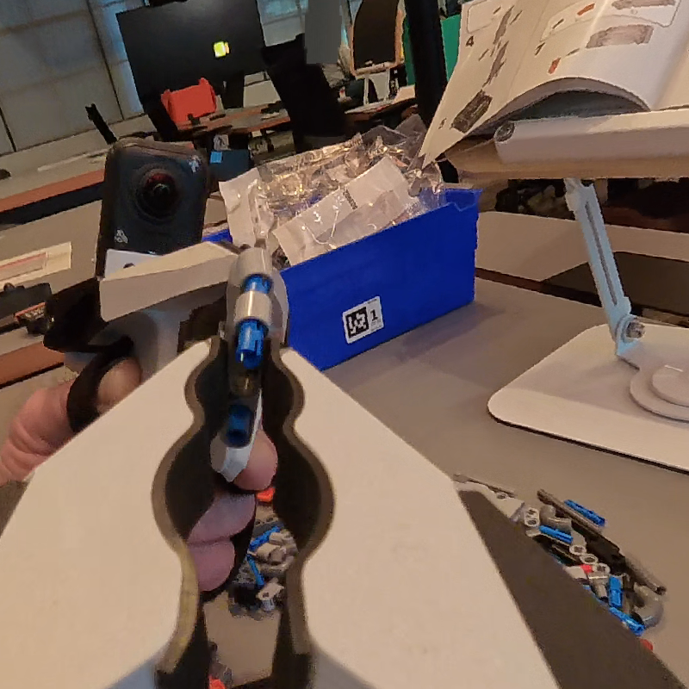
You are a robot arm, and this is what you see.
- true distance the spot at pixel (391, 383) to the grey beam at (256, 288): 16.7 in
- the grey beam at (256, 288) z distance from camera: 5.9 in
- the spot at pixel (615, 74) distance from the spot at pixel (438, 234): 10.2 in
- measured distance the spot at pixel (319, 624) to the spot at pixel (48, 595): 1.2 in
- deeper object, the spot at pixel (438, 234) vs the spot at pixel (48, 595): the spot at pixel (438, 234)
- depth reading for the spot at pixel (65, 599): 2.8 in
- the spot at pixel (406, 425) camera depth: 19.7 in
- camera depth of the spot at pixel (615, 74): 15.2 in
